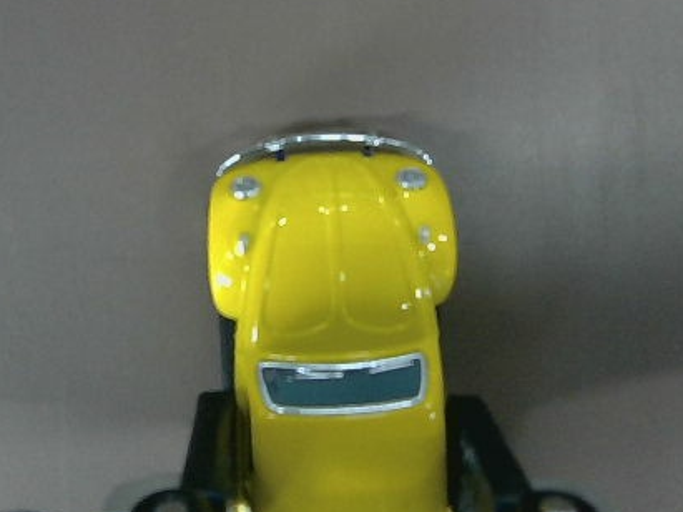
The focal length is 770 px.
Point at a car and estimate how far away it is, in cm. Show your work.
Position in the image: (333, 231)
Edges: (235, 345), (439, 345)
Size in pixels = 439 - 235 = 204 px
Real size ~ 3.6 cm
Distance = focal length * real size / size in pixels = 770 * 3.6 / 204 = 13.6 cm
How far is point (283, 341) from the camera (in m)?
0.135
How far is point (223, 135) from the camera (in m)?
0.164
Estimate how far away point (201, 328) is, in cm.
17.0
